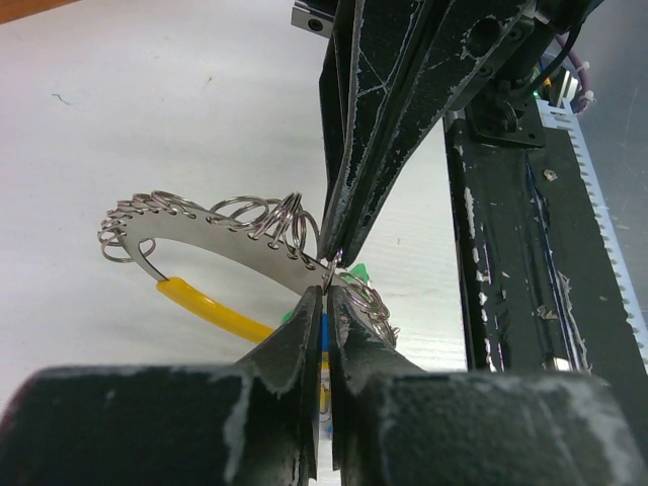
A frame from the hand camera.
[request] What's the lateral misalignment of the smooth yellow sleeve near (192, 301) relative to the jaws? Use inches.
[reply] Left 2.4 in
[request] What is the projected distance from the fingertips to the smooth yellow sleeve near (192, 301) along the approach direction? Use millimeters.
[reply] Approx. 15 mm
